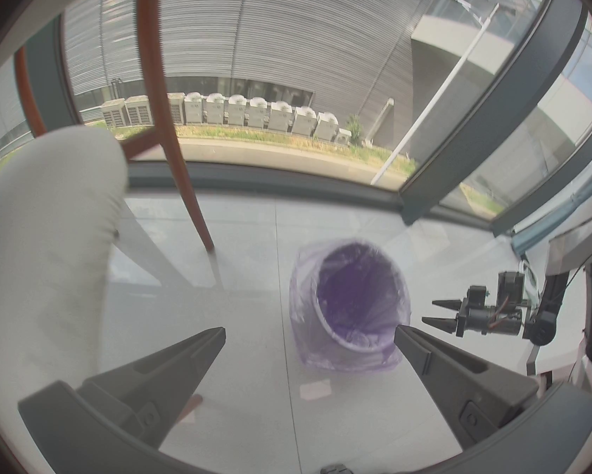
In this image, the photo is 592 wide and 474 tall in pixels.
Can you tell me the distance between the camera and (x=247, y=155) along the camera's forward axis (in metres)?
0.622

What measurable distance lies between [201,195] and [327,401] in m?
0.765

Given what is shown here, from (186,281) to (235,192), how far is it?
1.159 ft

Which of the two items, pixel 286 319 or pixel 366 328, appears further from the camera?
pixel 286 319

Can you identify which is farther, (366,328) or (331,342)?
(366,328)

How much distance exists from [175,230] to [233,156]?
324 mm

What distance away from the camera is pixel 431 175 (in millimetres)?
664

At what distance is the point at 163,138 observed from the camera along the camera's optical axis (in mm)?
199

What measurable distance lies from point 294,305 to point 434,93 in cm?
76.1

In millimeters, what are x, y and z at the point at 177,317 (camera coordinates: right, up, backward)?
(-316, -210, -412)

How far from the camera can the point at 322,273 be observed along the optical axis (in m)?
0.331

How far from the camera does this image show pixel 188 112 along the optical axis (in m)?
0.446

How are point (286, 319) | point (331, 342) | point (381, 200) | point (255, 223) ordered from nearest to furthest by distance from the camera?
point (331, 342), point (286, 319), point (255, 223), point (381, 200)

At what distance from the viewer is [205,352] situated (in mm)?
76

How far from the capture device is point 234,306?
0.469 meters

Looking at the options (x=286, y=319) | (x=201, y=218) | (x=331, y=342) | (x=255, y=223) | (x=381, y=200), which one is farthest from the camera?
(x=381, y=200)

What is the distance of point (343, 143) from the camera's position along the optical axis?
0.610 meters

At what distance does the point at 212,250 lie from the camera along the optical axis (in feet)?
1.739

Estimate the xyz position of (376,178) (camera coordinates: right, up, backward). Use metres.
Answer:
(0.365, 0.268, -0.770)

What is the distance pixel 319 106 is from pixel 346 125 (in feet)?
0.383

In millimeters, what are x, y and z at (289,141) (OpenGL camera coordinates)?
(-25, 330, -591)

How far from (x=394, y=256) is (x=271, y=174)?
606mm

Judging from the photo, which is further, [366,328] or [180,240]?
[180,240]
